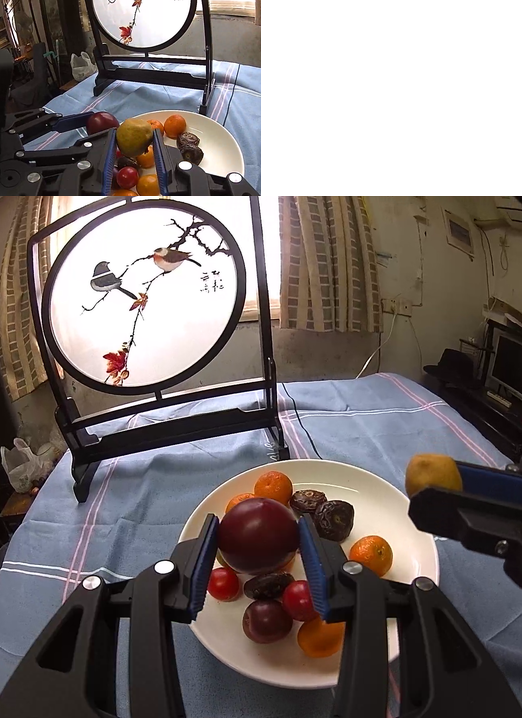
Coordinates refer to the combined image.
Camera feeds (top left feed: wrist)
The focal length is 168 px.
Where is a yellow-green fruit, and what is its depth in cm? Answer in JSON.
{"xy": [133, 137], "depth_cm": 10.9}
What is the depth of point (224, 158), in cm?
23.4
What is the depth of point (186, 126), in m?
0.316
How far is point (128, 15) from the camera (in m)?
0.411
